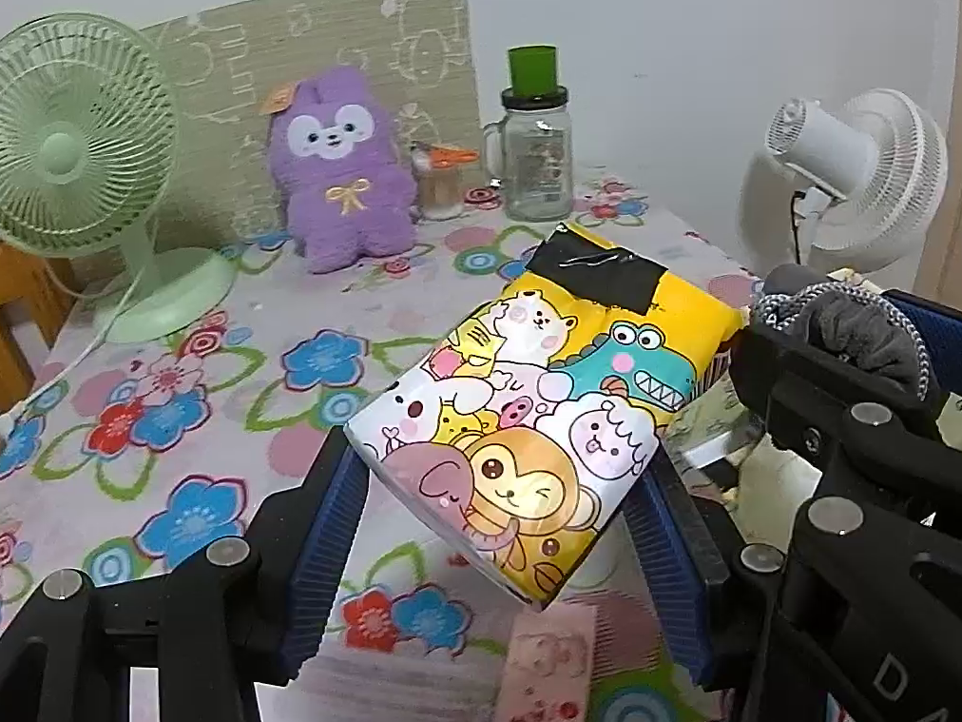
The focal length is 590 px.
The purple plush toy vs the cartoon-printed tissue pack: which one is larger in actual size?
The purple plush toy
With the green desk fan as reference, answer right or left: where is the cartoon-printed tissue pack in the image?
Right
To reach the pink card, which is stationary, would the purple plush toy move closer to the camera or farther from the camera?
Closer
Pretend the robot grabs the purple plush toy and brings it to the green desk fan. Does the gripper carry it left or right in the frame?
Left
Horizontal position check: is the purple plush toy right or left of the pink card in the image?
Left
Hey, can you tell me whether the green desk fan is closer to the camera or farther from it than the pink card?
Farther
